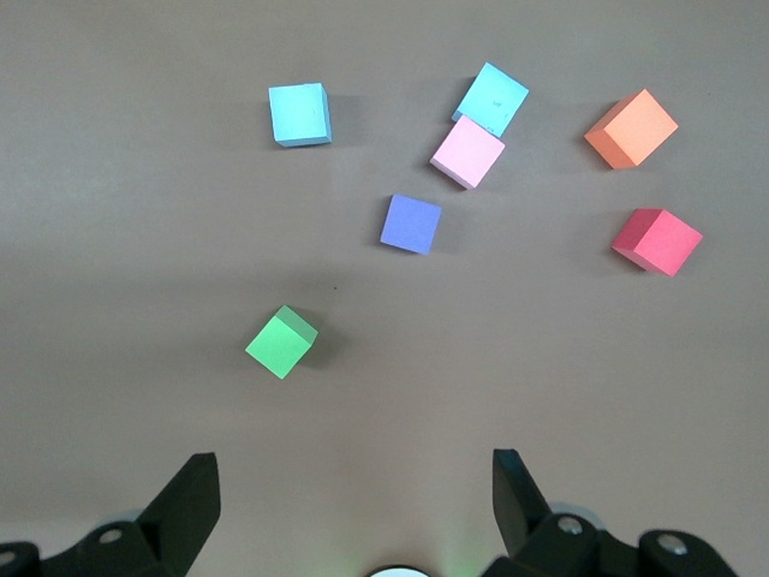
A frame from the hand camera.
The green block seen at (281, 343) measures 3.1 inches across.
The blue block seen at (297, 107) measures 2.6 inches across.
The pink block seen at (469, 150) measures 2.4 inches across.
